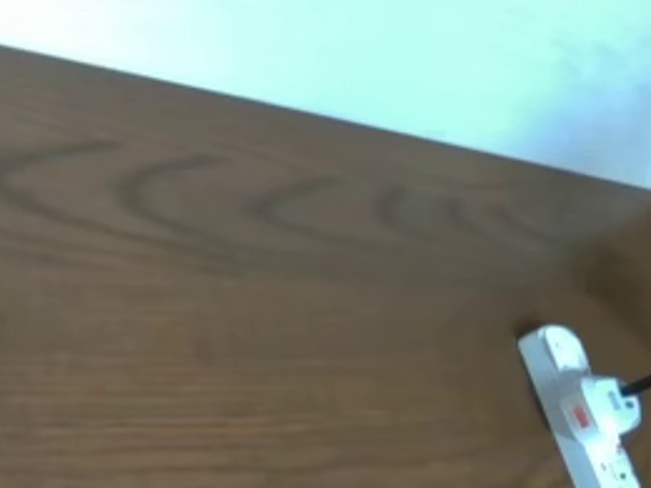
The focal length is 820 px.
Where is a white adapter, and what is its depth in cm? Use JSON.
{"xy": [592, 414], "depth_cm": 63.3}
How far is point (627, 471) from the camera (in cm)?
67.4
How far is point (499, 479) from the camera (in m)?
0.618
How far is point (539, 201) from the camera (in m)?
0.863
